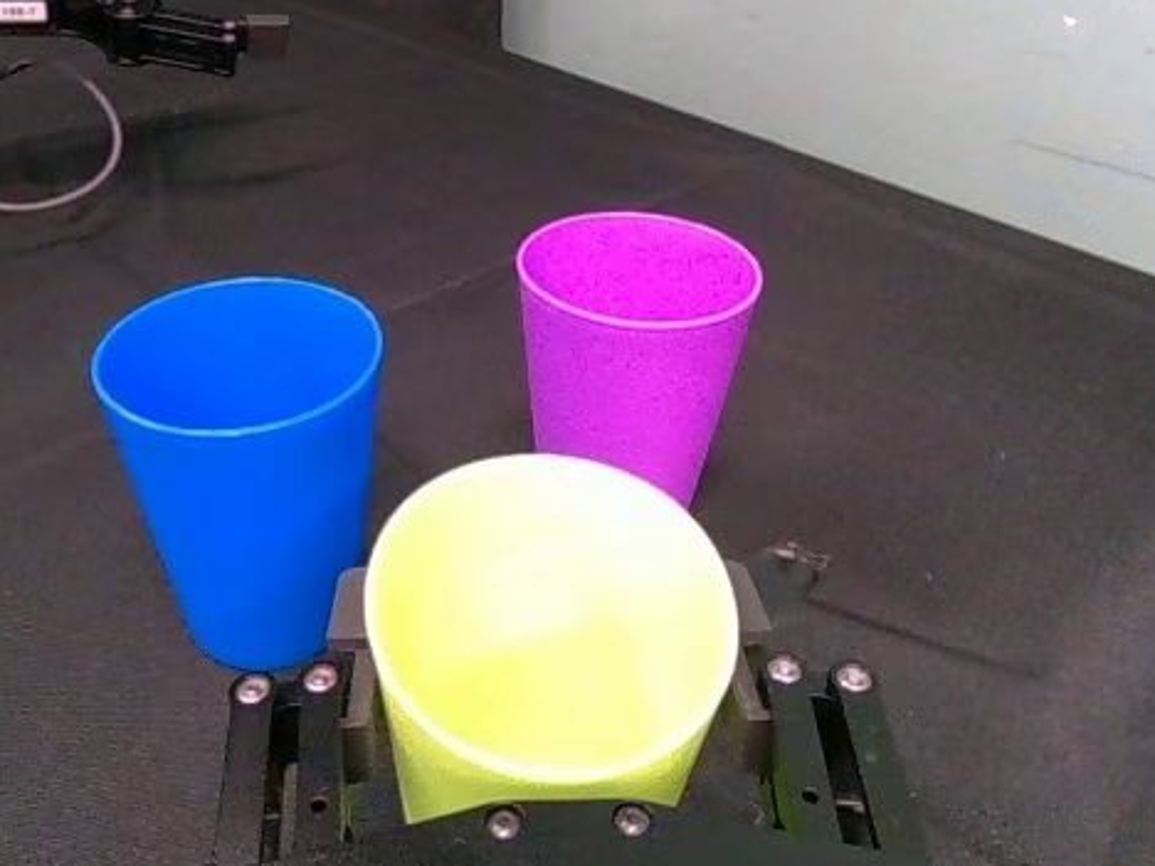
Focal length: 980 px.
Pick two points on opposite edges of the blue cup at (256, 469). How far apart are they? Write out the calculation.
Actual size ~ 5.3 cm
Edges: (145, 512), (373, 424)
Size in the image = sqrt((373 - 145)**2 + (512 - 424)**2) = 244 px
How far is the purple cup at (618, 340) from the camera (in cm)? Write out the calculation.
Actual size ~ 5.6 cm
Edges: (523, 310), (732, 377)
Size in the image = sqrt((732 - 523)**2 + (377 - 310)**2) = 219 px
Depth = focal length * actual size / size in the image = 980 * 5.6 / 219 = 25.1 cm
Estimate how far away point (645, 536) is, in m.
0.174
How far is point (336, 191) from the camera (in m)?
0.492
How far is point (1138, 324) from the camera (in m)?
0.392
